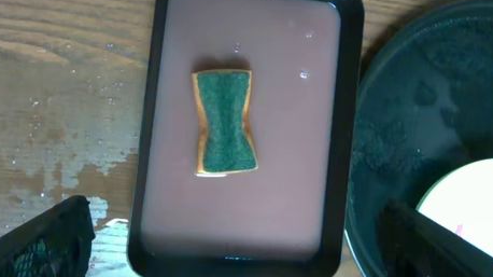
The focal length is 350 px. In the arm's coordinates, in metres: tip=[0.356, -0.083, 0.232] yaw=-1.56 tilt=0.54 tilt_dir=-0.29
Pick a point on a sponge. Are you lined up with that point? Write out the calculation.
Sponge: at (226, 155)
Going straight down, the gripper lands at: (189, 142)
Offset right in the image ≈ 0.033 m
Offset up in the image ≈ -0.010 m
Image right, in the arm's axes = (cos(yaw), sin(yaw)) = (cos(-1.56), sin(-1.56)) = (0.011, -1.000)
Image up, in the arm's axes = (-sin(yaw), cos(yaw)) = (1.000, 0.011)
Move = offset right · image right + offset up · image up = 0.033 · (0.011, -1.000) + (-0.010) · (1.000, 0.011) = (-0.010, -0.033) m
Goal = tip + move = (0.356, -0.083) + (-0.010, -0.033) = (0.346, -0.116) m
Distance to move = √((-0.010)² + (-0.033)²) = 0.034 m
Lined up (within 0.02 m)? 0.034 ≥ 0.02, so no
